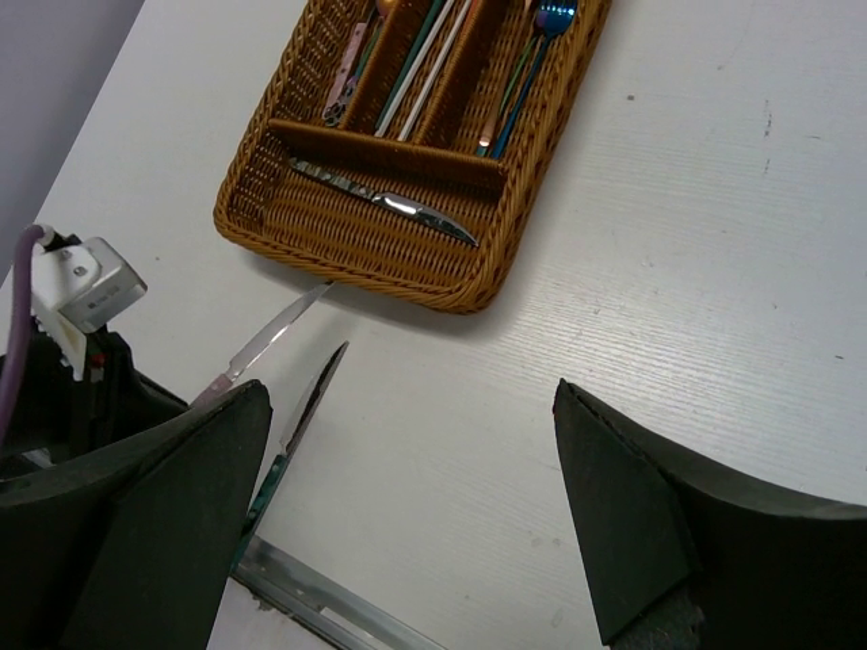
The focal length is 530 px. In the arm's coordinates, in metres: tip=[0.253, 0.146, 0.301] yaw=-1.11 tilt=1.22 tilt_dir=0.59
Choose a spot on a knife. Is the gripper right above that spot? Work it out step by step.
Knife: at (386, 203)
Spot straight below the gripper: (553, 464)
Gap right in the image ~ -0.136 m
Gap up in the image ~ 0.241 m
Image right, in the arm's axes = (cos(yaw), sin(yaw)) = (cos(-1.11), sin(-1.11)) = (0.445, -0.896)
Image up, in the arm's axes = (-sin(yaw), cos(yaw)) = (0.896, 0.445)
Move = gap right * image right + gap up * image up = -0.136 * (0.445, -0.896) + 0.241 * (0.896, 0.445) = (0.155, 0.229) m
New position = tip + move = (0.253, 0.146) + (0.155, 0.229) = (0.408, 0.375) m
Distance to move = sqrt(0.155**2 + 0.229**2) = 0.277 m
Lined up (within 0.02 m)? 0.277 >= 0.02, so no
